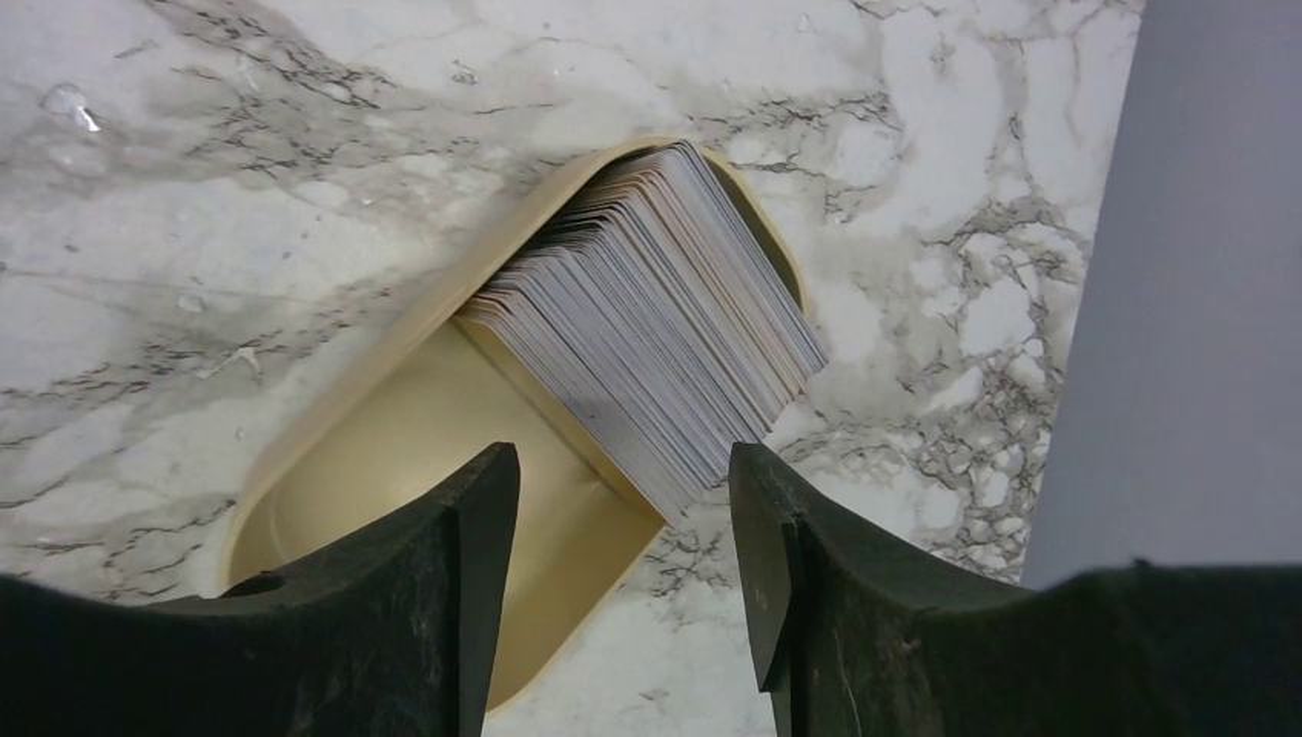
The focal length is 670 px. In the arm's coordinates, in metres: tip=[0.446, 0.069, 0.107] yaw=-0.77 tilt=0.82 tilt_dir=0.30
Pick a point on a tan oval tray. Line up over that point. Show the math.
Tan oval tray: at (384, 446)
Where the gripper would land: (568, 420)
Gap right in the image ≈ -0.043 m
Gap up in the image ≈ -0.014 m
Image right, in the arm's axes = (cos(yaw), sin(yaw)) = (cos(-0.77), sin(-0.77)) = (0.718, -0.696)
Image up, in the arm's axes = (-sin(yaw), cos(yaw)) = (0.696, 0.718)
Move = gap right × image right + gap up × image up = -0.043 × (0.718, -0.696) + (-0.014) × (0.696, 0.718) = (-0.041, 0.020) m
Goal = tip + move = (0.446, 0.069) + (-0.041, 0.020) = (0.405, 0.089) m
Distance to move = √((-0.041)² + 0.020²) = 0.046 m
Lined up before moving (within 0.02 m)? 0.046 ≥ 0.02, so no
